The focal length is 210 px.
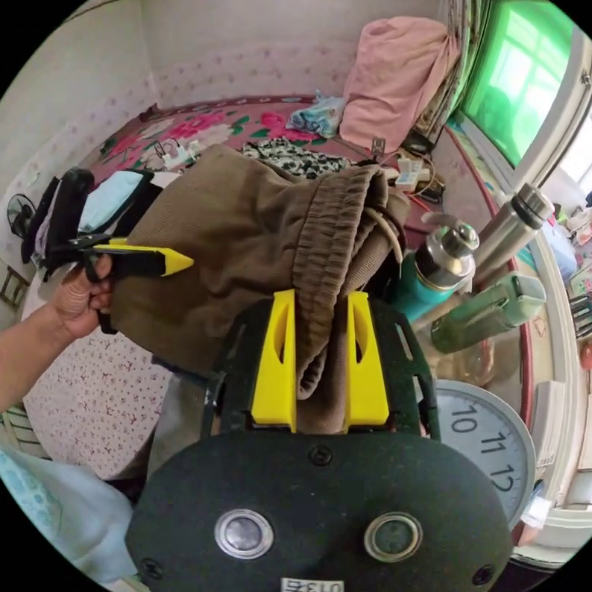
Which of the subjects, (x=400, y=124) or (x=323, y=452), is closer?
(x=323, y=452)

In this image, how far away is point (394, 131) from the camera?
36.57 inches

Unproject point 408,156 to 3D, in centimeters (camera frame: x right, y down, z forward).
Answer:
(61.2, -78.6, 90.4)

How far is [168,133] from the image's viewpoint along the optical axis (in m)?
1.191

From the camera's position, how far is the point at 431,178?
2.483ft

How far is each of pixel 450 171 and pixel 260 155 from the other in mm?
942

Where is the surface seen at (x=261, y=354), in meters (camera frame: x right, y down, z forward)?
(-0.014, 0.023, 0.081)

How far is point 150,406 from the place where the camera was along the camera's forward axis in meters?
0.429

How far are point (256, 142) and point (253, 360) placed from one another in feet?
4.352

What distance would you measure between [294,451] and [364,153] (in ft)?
4.295

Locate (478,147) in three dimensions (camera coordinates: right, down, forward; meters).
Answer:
(0.829, -0.705, 0.580)

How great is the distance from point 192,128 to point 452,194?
69.02 inches

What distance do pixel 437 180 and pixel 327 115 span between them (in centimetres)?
78.9

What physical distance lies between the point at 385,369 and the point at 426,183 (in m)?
1.029

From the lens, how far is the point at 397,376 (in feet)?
0.221

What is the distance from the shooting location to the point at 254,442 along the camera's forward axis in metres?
0.049

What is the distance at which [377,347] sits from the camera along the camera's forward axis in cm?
7.9

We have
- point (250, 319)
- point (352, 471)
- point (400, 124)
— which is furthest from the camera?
point (400, 124)

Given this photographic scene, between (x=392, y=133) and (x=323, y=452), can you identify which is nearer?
(x=323, y=452)

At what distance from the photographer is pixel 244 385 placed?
71 mm

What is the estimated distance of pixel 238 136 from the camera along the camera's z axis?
3.484 ft

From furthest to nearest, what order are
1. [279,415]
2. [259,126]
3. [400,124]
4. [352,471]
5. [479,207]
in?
[259,126] → [400,124] → [479,207] → [279,415] → [352,471]
